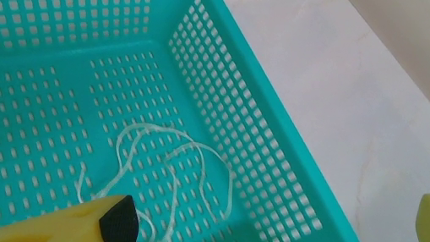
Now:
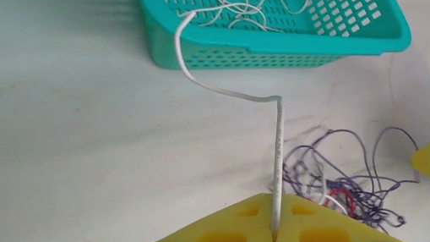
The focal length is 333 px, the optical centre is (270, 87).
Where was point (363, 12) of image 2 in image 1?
[300, 214]
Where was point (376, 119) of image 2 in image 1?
out of view
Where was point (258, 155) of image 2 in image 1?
out of view
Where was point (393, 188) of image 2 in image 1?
out of view
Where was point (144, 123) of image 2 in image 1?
out of view
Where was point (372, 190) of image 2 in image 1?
out of view
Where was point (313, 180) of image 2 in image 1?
out of view
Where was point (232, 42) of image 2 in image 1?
out of view
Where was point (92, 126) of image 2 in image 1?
out of view
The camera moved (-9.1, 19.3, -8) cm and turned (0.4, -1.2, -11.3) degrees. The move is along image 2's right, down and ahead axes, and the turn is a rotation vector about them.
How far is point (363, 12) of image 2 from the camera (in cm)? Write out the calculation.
In image 1: (300, 214)
Lens distortion: small
With the camera's turn undone = (300, 214) rotated by (-0.4, 1.2, 11.3) degrees = (281, 221)
Parallax in y = 221 - 12 = 209 px
Pixels from centre = 221 - 87 = 134 px
Depth = (focal length · move down - pixels from centre · move ahead) / parallax = (333 · 19.3 - 134 · (-8)) / 209 = (6426.9 - (-1072)) / 209 = 7498.9 / 209 = 35.9 cm
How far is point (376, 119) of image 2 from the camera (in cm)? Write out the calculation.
In image 1: out of view, so can't triangulate
Depth ≈ 41.1 cm
